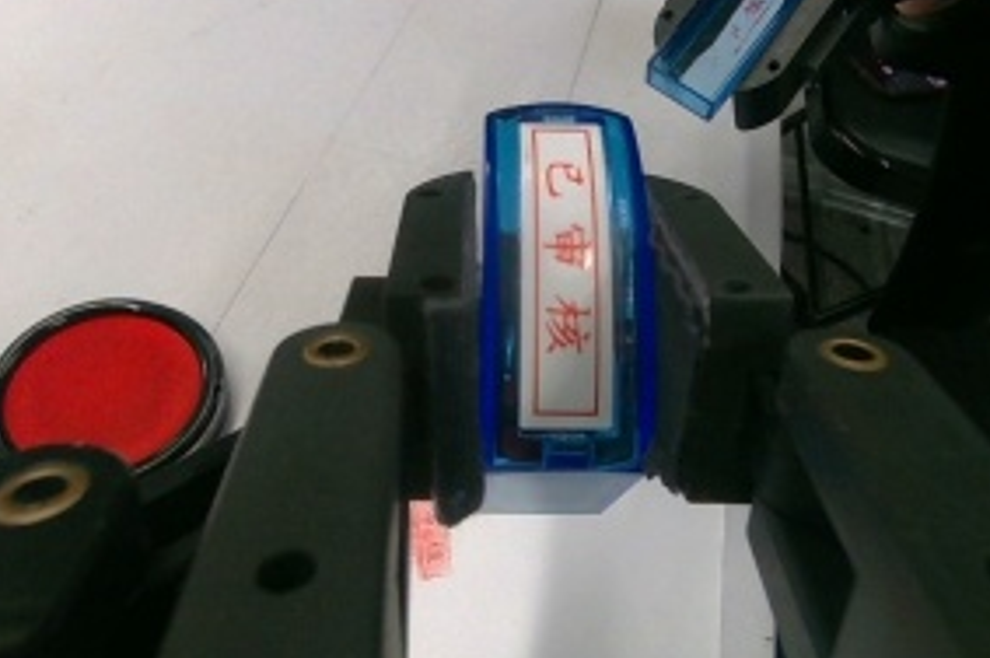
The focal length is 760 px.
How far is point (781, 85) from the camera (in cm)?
20.0
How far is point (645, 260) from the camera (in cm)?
10.1
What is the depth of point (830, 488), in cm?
6.7
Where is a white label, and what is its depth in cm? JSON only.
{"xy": [564, 355], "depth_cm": 9.8}
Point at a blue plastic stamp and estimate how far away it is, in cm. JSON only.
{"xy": [568, 257], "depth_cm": 10.1}
